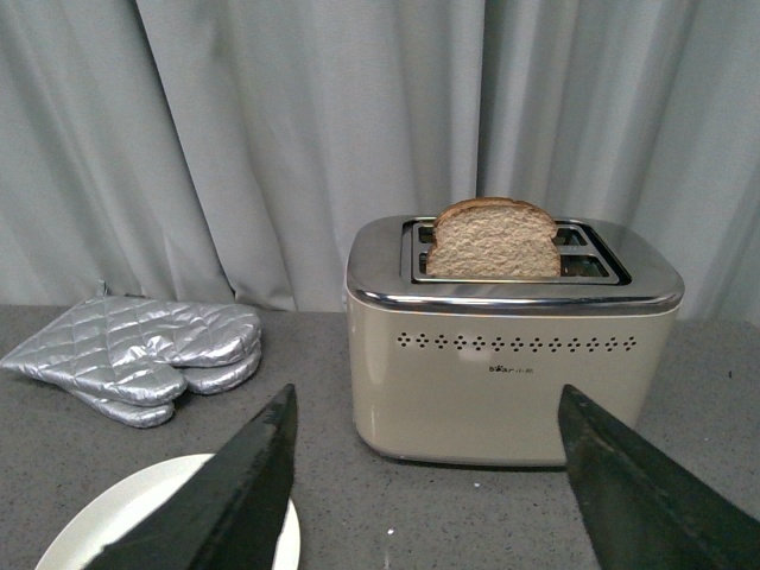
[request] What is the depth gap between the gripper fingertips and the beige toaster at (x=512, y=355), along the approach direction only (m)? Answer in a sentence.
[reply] Along where the gripper points, the separation between its tips and the beige toaster at (x=512, y=355) is 0.195 m.
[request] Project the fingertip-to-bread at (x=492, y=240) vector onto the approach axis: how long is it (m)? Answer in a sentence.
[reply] Along where the gripper points, the separation between its tips and the bread at (x=492, y=240) is 0.250 m.
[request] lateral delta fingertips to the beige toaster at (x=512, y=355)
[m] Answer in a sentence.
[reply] In the left-right direction, the beige toaster at (x=512, y=355) is displaced from the claw by 0.086 m right.
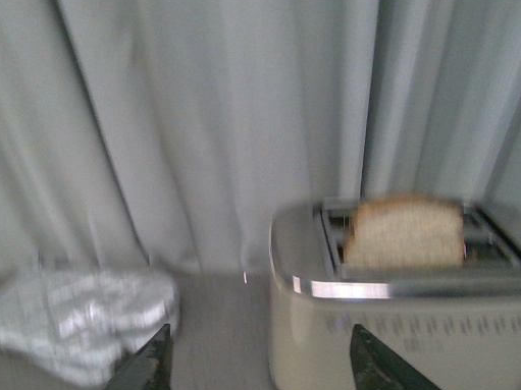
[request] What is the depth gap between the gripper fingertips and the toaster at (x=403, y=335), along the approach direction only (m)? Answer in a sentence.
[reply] Along where the gripper points, the separation between its tips and the toaster at (x=403, y=335) is 0.176 m.
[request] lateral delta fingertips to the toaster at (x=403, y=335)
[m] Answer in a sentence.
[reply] In the left-right direction, the toaster at (x=403, y=335) is displaced from the claw by 0.143 m right.
